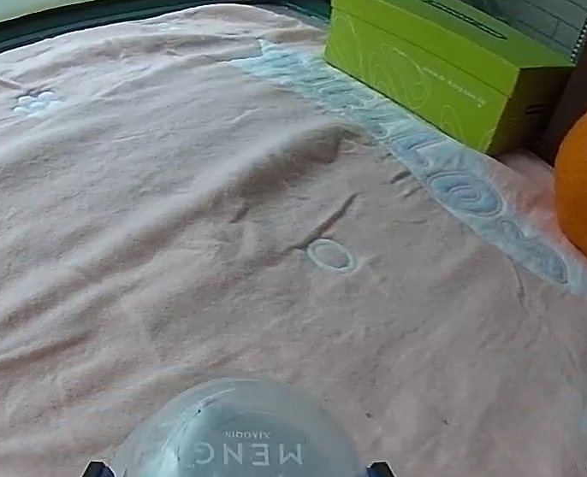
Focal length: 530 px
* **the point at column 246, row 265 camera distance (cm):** 27.0
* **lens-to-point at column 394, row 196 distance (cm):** 35.2
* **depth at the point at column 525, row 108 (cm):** 41.9
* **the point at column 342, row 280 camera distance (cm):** 27.8
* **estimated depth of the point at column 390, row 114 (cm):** 46.0
